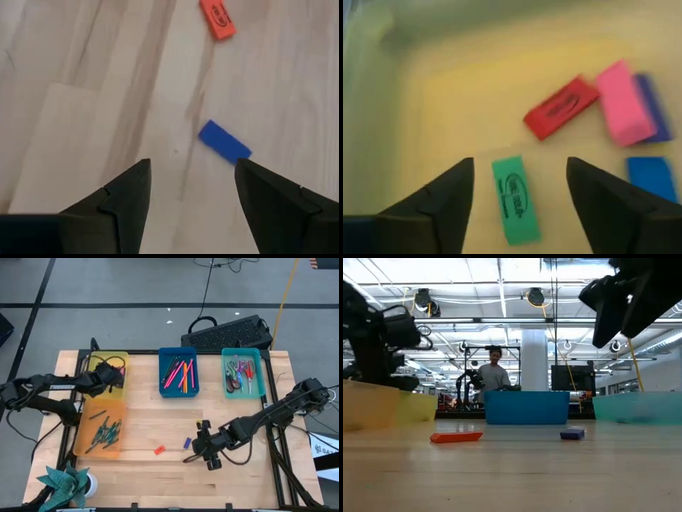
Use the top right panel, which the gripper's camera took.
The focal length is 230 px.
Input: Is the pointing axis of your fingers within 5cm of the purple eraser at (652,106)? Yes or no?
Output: no
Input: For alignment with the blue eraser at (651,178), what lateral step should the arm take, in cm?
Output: right 7.2cm
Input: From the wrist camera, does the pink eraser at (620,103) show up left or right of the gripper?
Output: right
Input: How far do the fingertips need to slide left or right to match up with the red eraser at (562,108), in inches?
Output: right 1.2in
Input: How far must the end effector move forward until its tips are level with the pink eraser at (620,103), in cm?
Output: roughly 3.8cm
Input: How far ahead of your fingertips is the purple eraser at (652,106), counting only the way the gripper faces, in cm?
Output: roughly 3.7cm
